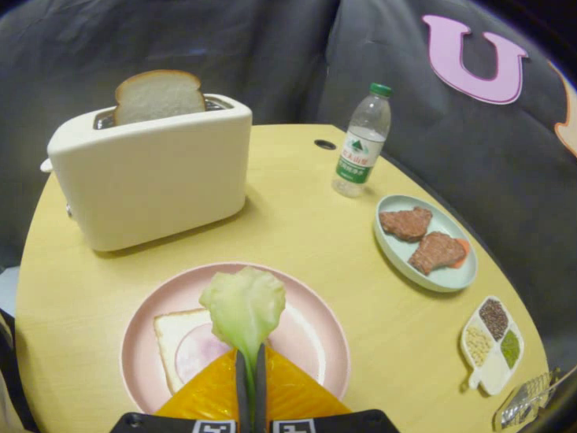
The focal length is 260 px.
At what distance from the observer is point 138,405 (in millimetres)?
124

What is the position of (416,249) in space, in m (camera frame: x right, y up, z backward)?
(0.190, -0.049, -0.344)

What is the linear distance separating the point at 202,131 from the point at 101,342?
0.255 metres

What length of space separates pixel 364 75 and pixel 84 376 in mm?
918

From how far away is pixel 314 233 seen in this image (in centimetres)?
35.7

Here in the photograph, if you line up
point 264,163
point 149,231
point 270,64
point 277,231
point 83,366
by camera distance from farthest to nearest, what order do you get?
point 270,64 > point 264,163 > point 277,231 > point 149,231 > point 83,366

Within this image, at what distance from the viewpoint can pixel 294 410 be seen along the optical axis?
0.068 metres

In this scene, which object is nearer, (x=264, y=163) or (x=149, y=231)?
(x=149, y=231)

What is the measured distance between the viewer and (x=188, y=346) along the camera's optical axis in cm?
17.3

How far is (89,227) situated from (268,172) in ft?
1.042

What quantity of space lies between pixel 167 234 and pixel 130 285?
0.084 meters

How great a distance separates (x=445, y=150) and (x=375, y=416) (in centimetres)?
63.8

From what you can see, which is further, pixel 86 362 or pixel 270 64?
pixel 270 64

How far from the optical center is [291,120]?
0.834 metres

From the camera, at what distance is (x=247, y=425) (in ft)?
0.189

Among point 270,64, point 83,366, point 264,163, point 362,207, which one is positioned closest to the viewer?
point 83,366

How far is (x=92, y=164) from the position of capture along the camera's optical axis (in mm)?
171

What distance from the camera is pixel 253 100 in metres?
0.734

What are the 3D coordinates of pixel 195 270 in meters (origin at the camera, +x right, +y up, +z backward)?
(-0.091, -0.060, -0.236)

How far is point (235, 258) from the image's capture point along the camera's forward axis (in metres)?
0.295

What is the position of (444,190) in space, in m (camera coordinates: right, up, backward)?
(0.388, 0.088, -0.556)

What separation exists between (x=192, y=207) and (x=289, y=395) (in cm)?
24.8

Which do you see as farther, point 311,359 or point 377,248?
point 377,248
